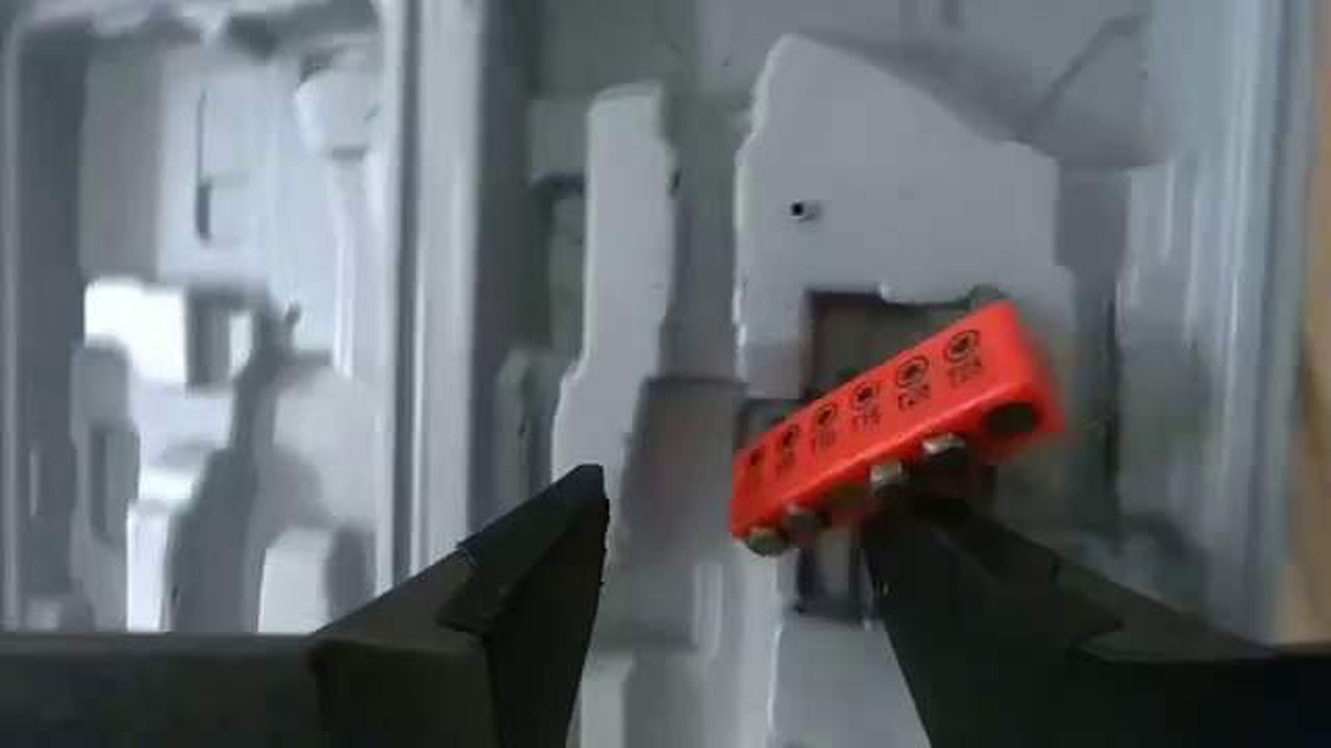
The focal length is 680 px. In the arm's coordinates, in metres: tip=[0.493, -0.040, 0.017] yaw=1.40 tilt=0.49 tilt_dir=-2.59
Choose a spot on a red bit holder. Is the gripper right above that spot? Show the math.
Red bit holder: at (963, 393)
Where the gripper would land: (733, 496)
Offset right in the picture ≈ 0.034 m
Offset up in the picture ≈ 0.017 m
Picture right, in the arm's axes = (cos(yaw), sin(yaw)) = (cos(1.40), sin(1.40)) = (0.170, 0.985)
Picture up, in the arm's axes = (-sin(yaw), cos(yaw)) = (-0.985, 0.170)
Move = offset right × picture right + offset up × picture up = 0.034 × (0.170, 0.985) + 0.017 × (-0.985, 0.170) = (-0.011, 0.036) m
Goal = tip + move = (0.493, -0.040) + (-0.011, 0.036) = (0.482, -0.004) m
Distance to move = √((-0.011)² + 0.036²) = 0.038 m
Lined up (within 0.02 m)? 0.038 ≥ 0.02, so no
